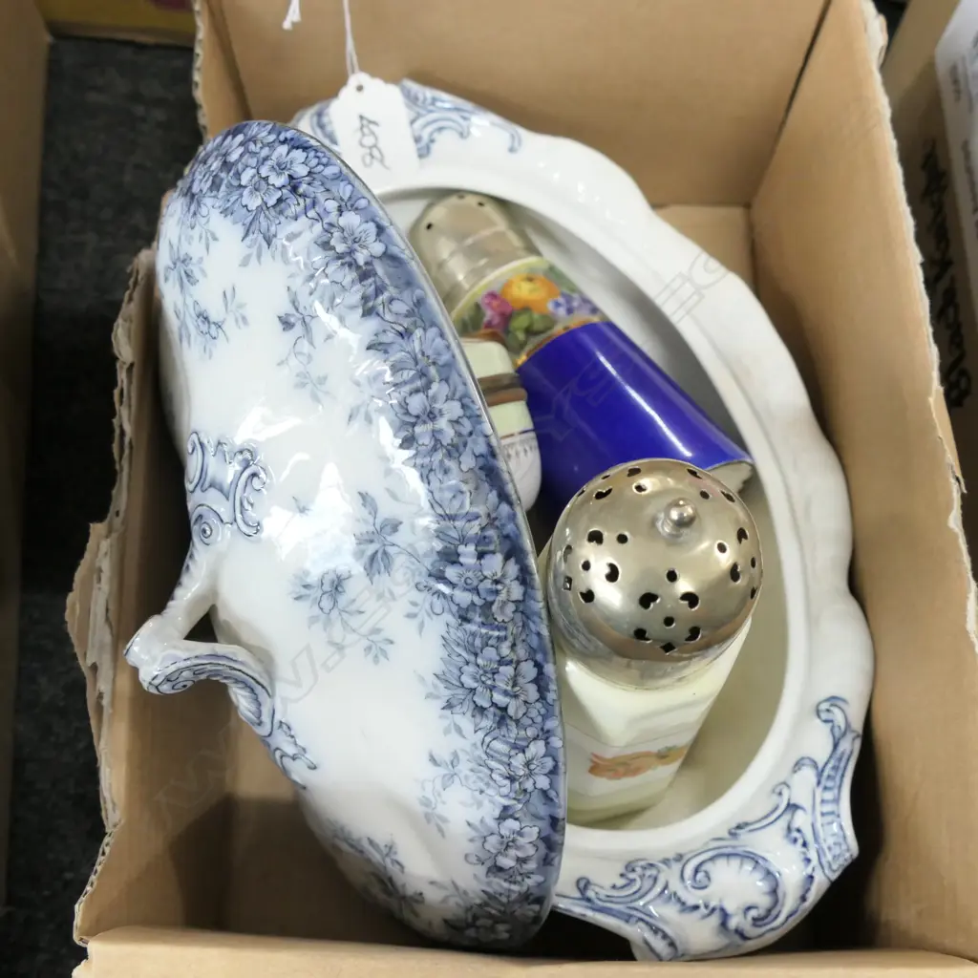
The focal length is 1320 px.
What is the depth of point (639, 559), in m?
0.311
